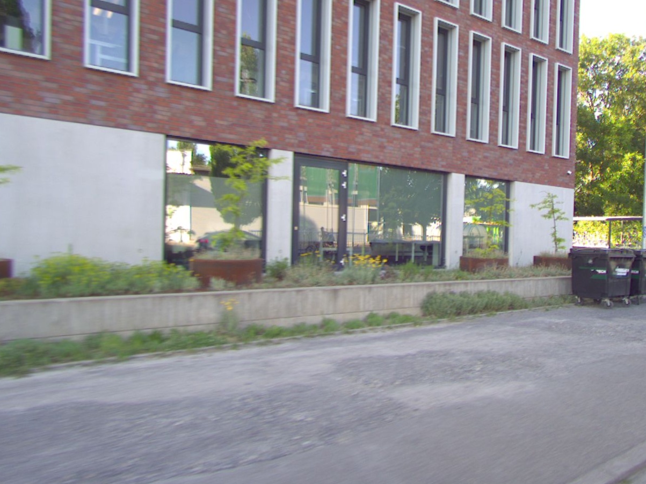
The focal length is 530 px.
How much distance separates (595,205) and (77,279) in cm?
4661

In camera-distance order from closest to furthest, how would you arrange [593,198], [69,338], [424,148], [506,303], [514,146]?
[69,338] → [506,303] → [424,148] → [514,146] → [593,198]

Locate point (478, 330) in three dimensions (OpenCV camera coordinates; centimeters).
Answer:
(247, 135, 825)

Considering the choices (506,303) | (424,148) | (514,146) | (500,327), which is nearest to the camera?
(500,327)

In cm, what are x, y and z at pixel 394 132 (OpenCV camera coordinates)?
(182, -265, 1326)

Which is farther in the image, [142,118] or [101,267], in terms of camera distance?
[142,118]

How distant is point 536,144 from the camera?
16.5 meters

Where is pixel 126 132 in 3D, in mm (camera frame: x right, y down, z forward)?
(-3497, -1906, 10074)

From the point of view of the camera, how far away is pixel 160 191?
10381 millimetres

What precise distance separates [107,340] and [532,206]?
525 inches

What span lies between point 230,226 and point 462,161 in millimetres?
7833

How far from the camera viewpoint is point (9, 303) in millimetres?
6606

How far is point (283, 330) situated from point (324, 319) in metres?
1.00

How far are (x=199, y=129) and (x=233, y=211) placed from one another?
239 cm

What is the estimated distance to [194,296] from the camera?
770cm

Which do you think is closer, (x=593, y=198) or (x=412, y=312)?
(x=412, y=312)

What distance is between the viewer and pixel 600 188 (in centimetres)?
4689

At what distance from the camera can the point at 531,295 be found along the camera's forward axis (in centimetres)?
1157

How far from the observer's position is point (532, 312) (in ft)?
33.4

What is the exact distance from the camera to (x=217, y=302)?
7.87 m

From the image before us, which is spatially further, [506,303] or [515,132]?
[515,132]

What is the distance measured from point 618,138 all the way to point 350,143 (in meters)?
44.8

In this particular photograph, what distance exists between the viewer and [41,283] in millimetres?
7479
